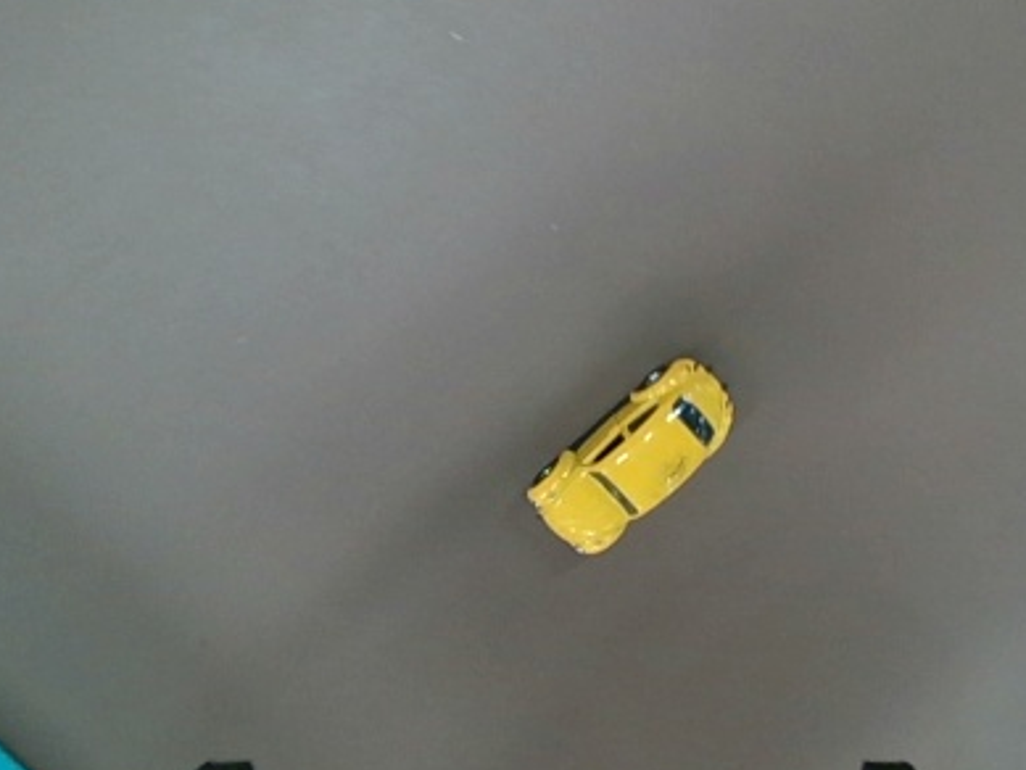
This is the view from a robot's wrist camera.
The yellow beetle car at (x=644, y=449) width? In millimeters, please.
roughly 48 millimeters
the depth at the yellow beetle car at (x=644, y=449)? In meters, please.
0.466 meters.
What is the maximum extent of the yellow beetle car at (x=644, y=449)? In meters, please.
Estimated 0.105 meters.
